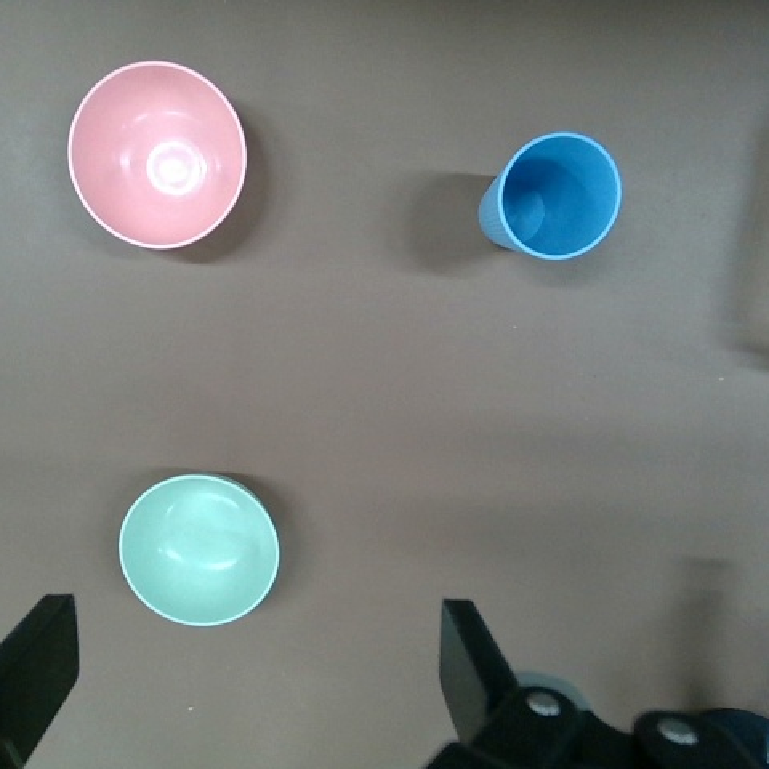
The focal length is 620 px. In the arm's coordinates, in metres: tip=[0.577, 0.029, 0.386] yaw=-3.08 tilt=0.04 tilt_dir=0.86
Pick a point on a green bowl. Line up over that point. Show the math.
Green bowl: pixel (199, 545)
Where the gripper would land: (300, 390)
Offset right in the image: about -0.096 m
Offset up in the image: about -0.142 m
Image right, in the arm's axes = (cos(yaw), sin(yaw)) = (cos(-3.08), sin(-3.08)) = (-0.998, -0.062)
Image up, in the arm's axes = (-sin(yaw), cos(yaw)) = (0.062, -0.998)
Move = offset right * image right + offset up * image up = -0.096 * (-0.998, -0.062) + (-0.142) * (0.062, -0.998) = (0.087, 0.148) m
New position = tip + move = (0.577, 0.029) + (0.087, 0.148) = (0.664, 0.177) m
Distance to move = sqrt(0.087^2 + 0.148^2) = 0.172 m
Lined up to begin with (within 0.02 m)? 0.172 >= 0.02, so no
